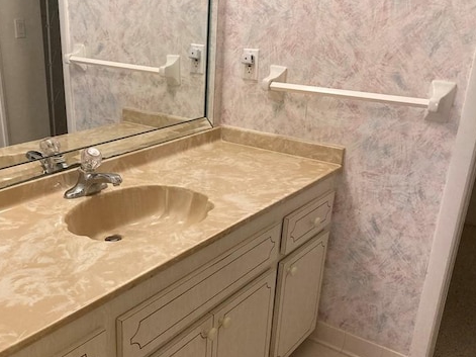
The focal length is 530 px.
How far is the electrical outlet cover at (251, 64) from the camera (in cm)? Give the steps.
Endpoints: (250, 48), (249, 80)
True size: about 12.1 cm
Size in the image = sqrt((250 - 249)^2 + (80 - 48)^2) = 32 px
Depth = focal length * true size / size in the image = 530 * 12.1 / 32 = 200.4 cm
